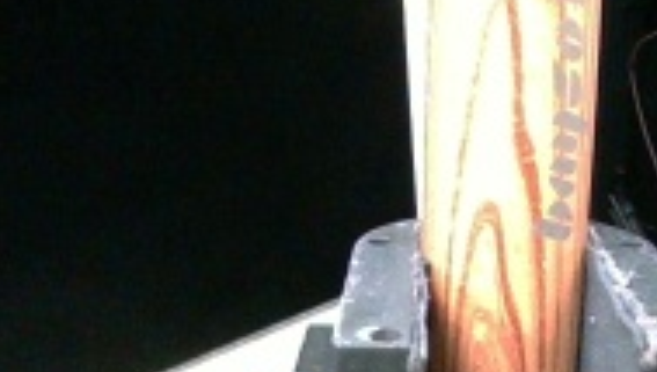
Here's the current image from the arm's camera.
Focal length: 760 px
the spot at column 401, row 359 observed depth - 7.4 centimetres.
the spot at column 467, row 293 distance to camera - 9.1 centimetres.
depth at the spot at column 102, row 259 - 120.8 centimetres.
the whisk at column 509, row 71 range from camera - 8.7 centimetres.
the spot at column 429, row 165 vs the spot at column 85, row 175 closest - The spot at column 429, row 165.
